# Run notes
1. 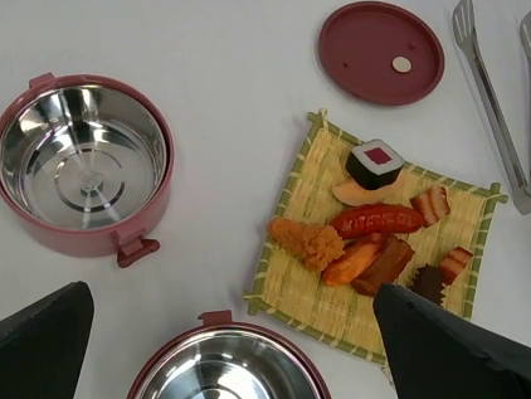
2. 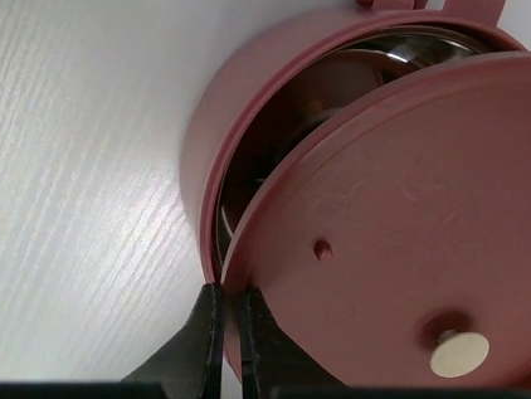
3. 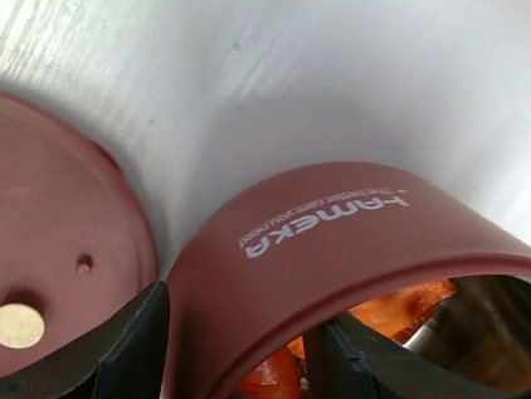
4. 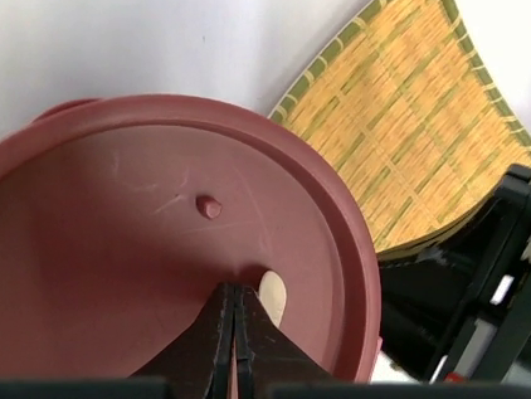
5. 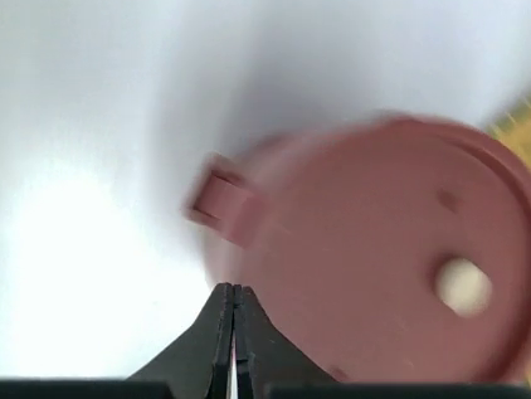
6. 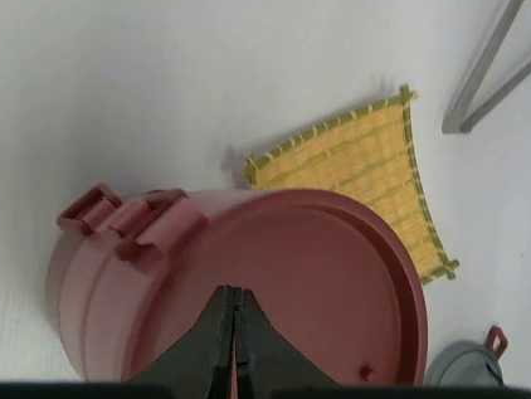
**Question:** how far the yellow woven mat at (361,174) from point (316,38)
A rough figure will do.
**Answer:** about 14 centimeters

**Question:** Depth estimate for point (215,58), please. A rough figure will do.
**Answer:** about 43 centimeters

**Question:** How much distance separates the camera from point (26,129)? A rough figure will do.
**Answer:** about 35 centimeters

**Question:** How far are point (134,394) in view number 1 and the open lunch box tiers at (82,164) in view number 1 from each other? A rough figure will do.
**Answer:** about 23 centimeters

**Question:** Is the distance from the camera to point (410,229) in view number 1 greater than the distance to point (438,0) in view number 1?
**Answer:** no

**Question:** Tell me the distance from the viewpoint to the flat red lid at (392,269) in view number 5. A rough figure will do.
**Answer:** about 21 centimeters

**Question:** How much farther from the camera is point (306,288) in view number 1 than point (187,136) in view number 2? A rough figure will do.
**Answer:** 24 centimeters

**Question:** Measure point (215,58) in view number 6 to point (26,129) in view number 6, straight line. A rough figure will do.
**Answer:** about 17 centimeters

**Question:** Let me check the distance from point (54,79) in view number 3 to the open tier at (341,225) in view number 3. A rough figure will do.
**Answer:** about 11 centimeters

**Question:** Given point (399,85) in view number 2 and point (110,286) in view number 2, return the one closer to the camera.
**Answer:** point (399,85) in view number 2

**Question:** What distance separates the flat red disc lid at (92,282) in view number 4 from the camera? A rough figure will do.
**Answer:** about 13 centimeters

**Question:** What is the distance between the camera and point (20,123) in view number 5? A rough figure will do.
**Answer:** about 31 centimeters

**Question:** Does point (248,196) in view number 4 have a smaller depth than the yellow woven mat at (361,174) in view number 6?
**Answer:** yes

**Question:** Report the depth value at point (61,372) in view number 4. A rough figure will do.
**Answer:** about 13 centimeters

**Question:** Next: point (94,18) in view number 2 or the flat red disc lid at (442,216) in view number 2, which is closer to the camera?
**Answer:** the flat red disc lid at (442,216) in view number 2

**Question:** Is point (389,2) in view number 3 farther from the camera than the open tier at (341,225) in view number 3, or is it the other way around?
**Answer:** point (389,2) in view number 3

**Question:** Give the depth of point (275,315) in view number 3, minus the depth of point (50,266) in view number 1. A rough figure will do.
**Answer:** -30 centimeters

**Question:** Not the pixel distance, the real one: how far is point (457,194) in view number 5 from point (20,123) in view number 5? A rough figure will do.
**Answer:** about 27 centimeters

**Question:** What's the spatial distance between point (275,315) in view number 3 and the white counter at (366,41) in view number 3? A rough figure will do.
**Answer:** about 11 centimeters

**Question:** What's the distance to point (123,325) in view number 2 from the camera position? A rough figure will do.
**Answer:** about 24 centimeters

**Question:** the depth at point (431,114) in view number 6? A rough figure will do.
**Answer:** about 57 centimeters

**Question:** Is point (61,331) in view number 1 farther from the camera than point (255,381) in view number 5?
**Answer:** yes

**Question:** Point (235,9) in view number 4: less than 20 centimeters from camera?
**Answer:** no

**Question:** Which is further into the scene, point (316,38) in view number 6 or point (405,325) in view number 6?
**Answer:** point (316,38) in view number 6

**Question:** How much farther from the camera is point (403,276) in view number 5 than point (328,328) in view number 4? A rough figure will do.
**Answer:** 4 centimeters

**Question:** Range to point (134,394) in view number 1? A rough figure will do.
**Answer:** about 31 centimeters

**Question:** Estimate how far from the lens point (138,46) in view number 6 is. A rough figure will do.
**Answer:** about 39 centimeters

